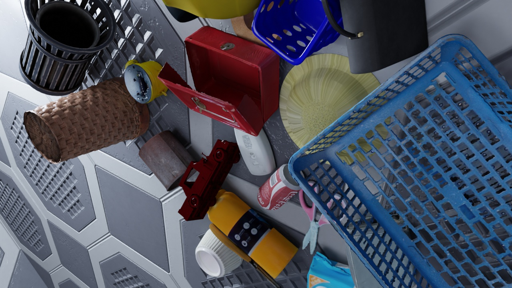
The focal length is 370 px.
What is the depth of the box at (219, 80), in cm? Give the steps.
Endpoints: (164, 64), (275, 110)
True size ≈ 19.8 cm
Size in pixels = √((275 − 164)² + (110 − 64)²) = 120 px
Depth = focal length × true size / size in pixels = 370 × 19.8 / 120 = 61.0 cm
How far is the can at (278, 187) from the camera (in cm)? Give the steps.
Endpoints: (259, 204), (292, 176)
True size ≈ 7.8 cm
Size in pixels = √((292 − 259)² + (204 − 176)²) = 43 px
Depth = focal length × true size / size in pixels = 370 × 7.8 / 43 = 67.1 cm
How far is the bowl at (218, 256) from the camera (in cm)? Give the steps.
Endpoints: (204, 233), (239, 266)
True size ≈ 11.4 cm
Size in pixels = √((239 − 204)² + (266 − 233)²) = 48 px
Depth = focal length × true size / size in pixels = 370 × 11.4 / 48 = 87.9 cm
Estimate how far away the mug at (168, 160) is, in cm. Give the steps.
Endpoints: (144, 144), (178, 186)
True size ≈ 12.0 cm
Size in pixels = √((178 − 144)² + (186 − 144)²) = 54 px
Depth = focal length × true size / size in pixels = 370 × 12.0 / 54 = 82.2 cm
